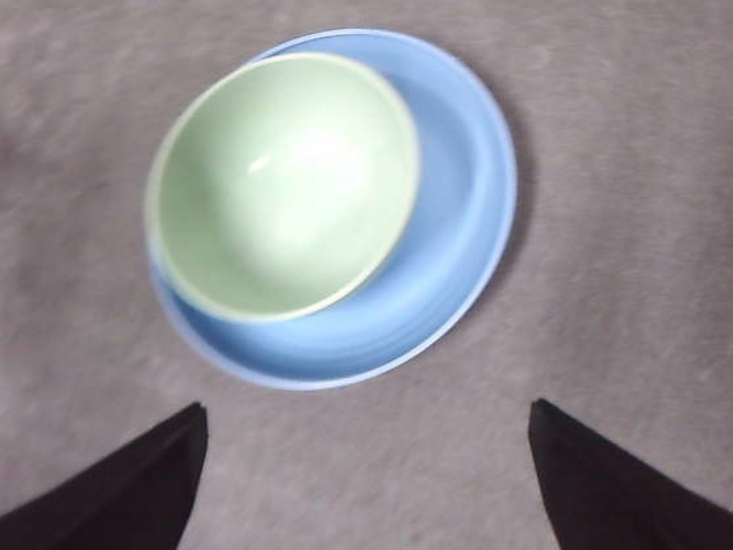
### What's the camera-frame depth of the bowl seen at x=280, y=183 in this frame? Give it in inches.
about 13.9 in

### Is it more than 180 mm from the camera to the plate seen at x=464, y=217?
yes

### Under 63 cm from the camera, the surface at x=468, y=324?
yes

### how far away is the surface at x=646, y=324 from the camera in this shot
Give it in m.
about 0.282 m

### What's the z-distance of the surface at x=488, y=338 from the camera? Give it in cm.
about 29.9 cm

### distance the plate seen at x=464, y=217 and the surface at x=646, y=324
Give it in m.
about 0.104 m

